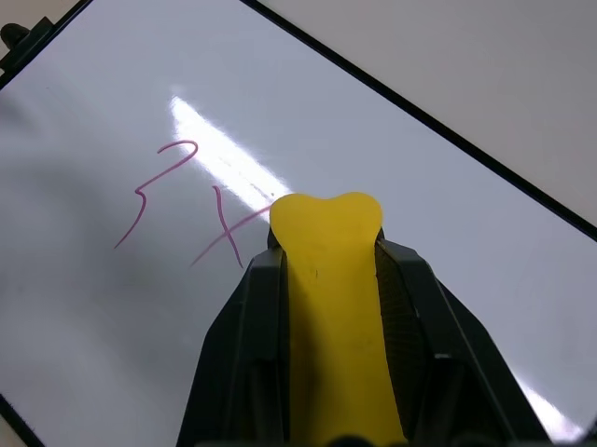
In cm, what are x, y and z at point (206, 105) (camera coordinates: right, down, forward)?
(-3.8, -5.1, 15.9)

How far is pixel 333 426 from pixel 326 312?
2.5 centimetres

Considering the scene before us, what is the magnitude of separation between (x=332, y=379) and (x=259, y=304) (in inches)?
1.13

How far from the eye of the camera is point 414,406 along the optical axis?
66 millimetres

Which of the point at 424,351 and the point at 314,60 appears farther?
the point at 314,60

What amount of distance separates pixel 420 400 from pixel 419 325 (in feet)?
0.045

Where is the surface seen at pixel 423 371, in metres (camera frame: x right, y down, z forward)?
(0.022, 0.025, 0.062)

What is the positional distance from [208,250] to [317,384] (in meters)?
0.077

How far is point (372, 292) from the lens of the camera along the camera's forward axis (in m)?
0.092

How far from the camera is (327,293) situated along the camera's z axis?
0.091 m

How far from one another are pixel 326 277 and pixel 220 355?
39mm

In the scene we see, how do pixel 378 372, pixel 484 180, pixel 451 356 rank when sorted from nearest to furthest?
1. pixel 451 356
2. pixel 378 372
3. pixel 484 180

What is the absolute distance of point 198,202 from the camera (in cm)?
14.9

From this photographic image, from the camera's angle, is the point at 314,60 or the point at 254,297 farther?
the point at 314,60

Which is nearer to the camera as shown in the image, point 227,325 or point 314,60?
point 227,325

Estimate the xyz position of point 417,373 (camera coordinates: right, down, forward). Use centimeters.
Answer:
(2.2, 2.7, 6.4)

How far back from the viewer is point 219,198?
149 mm

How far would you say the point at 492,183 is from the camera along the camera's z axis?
143 millimetres

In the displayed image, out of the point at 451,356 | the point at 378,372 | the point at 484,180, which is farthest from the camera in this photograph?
the point at 484,180

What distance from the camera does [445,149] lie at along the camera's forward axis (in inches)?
5.84

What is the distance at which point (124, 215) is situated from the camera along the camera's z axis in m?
0.151

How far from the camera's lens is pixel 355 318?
0.089 metres
